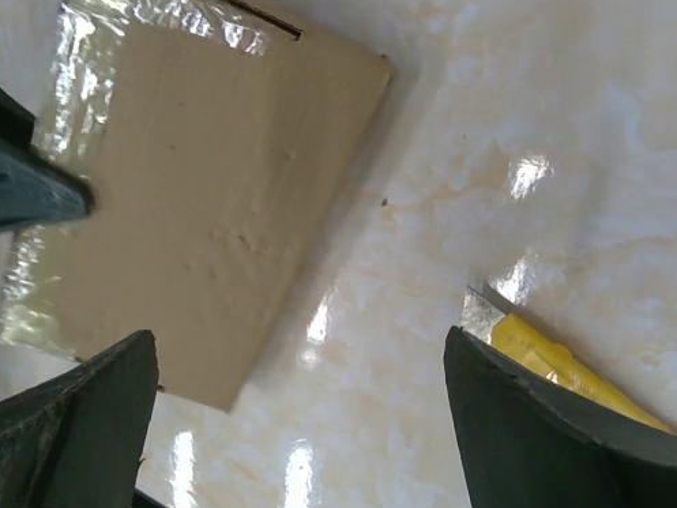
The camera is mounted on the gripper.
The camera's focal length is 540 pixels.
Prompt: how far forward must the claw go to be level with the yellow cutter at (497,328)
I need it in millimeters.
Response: Close to 49 millimeters.

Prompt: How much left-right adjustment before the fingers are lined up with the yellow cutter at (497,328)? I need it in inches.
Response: From here, 3.3 inches to the right.

